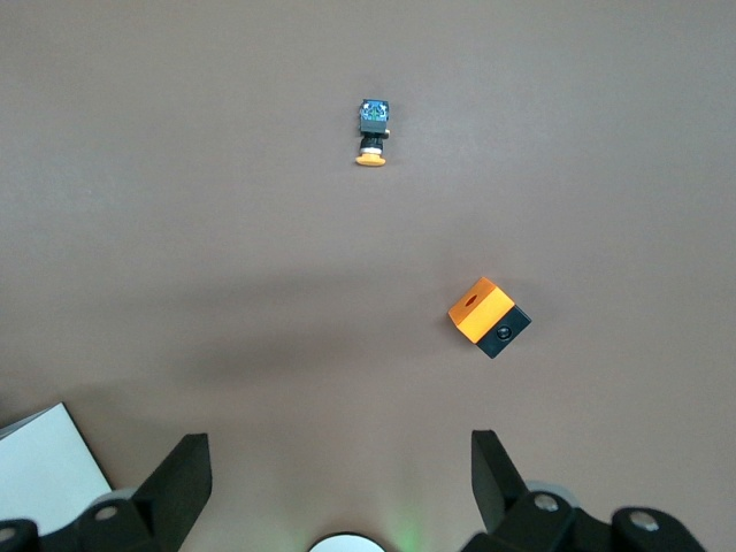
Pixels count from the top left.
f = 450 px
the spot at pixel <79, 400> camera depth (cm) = 66.4
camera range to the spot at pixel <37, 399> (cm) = 66.3
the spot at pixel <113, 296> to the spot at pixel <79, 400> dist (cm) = 17.6
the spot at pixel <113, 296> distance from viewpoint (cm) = 63.3
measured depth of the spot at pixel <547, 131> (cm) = 58.4
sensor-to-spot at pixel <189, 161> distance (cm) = 59.7
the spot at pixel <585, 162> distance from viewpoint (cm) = 59.2
